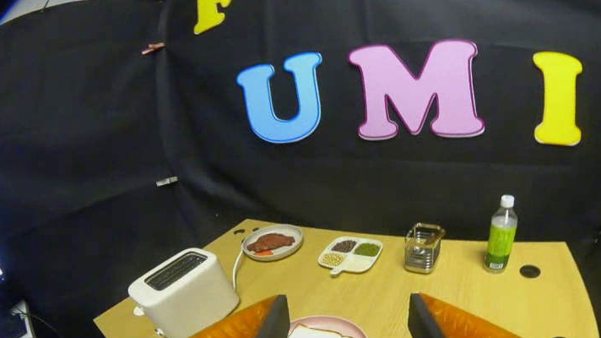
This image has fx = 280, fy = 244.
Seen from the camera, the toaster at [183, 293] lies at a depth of 468 mm.
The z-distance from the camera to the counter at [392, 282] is 570 mm.
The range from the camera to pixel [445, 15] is 553 mm.
